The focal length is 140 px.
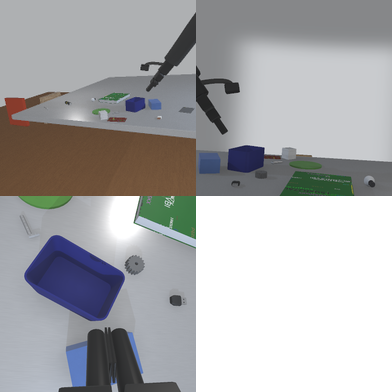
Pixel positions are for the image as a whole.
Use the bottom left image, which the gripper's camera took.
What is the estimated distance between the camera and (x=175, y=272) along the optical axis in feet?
0.848

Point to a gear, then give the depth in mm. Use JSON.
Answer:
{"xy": [134, 265], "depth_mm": 227}

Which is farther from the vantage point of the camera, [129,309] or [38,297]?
[129,309]

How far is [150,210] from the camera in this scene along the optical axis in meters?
0.249

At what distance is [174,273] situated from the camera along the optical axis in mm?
258

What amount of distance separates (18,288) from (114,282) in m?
0.136

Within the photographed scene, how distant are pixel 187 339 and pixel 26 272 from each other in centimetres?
26.3

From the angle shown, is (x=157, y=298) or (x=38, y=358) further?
(x=157, y=298)

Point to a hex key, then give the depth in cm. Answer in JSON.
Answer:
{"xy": [28, 228], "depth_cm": 21.1}

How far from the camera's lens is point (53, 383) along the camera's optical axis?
18.3 centimetres

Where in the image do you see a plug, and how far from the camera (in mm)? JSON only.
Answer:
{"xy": [178, 300], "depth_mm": 237}

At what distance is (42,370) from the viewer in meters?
0.183

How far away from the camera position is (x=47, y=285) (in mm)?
203

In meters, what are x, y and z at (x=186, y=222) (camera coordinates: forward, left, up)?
(0.261, -0.164, 0.134)

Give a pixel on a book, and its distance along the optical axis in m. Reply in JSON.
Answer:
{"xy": [172, 214], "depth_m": 0.258}

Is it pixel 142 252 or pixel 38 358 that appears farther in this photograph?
pixel 142 252

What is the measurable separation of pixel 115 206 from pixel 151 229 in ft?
0.260

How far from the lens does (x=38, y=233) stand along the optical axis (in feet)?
0.698

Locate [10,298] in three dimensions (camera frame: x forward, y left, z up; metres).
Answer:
(0.192, 0.119, -0.006)

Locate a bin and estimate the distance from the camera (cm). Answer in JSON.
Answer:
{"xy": [75, 278], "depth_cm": 21.3}

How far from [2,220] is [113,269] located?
0.607ft

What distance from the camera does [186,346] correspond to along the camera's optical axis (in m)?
0.234
